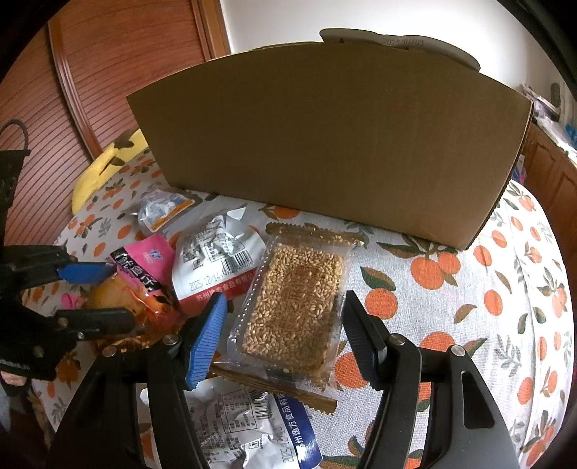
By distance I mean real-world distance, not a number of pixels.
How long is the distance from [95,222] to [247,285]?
257 mm

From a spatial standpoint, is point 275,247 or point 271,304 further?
point 275,247

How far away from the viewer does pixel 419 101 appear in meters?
0.074

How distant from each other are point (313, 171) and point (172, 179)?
0.164 meters

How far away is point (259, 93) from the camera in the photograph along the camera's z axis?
0.106m

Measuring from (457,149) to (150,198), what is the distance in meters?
0.257

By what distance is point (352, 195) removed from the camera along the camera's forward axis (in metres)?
0.141

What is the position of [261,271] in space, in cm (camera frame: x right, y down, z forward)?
(-1.2, 1.8, 12.3)

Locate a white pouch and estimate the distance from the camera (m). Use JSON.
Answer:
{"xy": [216, 260], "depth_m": 0.135}

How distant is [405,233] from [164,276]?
0.174 metres

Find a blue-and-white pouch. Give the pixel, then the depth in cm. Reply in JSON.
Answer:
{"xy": [252, 426], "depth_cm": 7.5}

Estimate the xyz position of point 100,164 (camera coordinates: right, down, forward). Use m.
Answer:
(-0.530, -0.218, 0.457)

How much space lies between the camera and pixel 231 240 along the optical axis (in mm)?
144

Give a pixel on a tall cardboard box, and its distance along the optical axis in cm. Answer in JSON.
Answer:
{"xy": [325, 144], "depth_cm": 11.9}

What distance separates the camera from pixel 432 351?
0.064 metres

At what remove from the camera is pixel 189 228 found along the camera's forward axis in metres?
0.181

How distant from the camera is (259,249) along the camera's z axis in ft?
0.462

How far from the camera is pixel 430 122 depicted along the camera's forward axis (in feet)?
0.260

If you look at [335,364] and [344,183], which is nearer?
[335,364]

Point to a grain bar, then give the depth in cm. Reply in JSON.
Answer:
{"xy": [296, 307], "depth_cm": 10.5}

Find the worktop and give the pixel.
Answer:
(505, 289)
